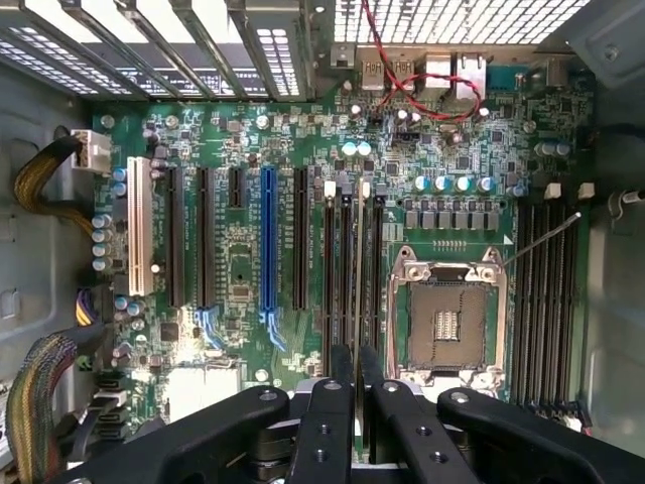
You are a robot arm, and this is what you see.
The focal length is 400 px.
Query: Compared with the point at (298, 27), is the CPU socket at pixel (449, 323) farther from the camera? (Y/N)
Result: Y
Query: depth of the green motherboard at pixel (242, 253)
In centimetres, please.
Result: 26.1 cm
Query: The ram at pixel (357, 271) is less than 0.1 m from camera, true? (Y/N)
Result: N
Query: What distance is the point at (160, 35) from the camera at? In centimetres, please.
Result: 16.8 cm
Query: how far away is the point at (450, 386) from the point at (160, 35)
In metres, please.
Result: 0.256 m
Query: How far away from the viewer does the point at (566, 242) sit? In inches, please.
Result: 10.0 in
